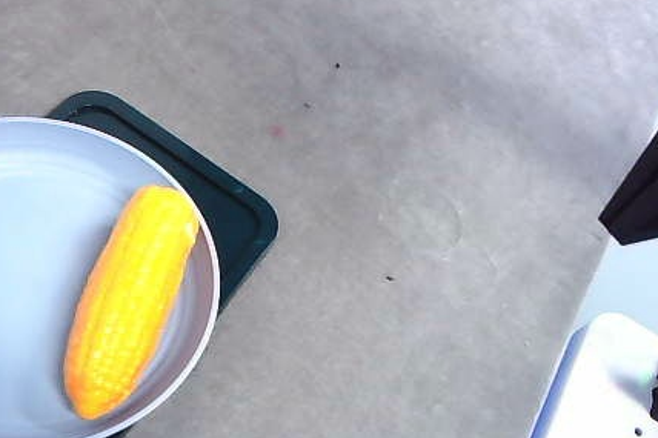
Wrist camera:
If the photo were mistakenly rotated 180 degrees and then flipped left-to-right, which side of centre would the corn be on, right or left?
Left

With pixel columns counted from the left edge, is the corn's column minus the centre column negative or positive?
Negative

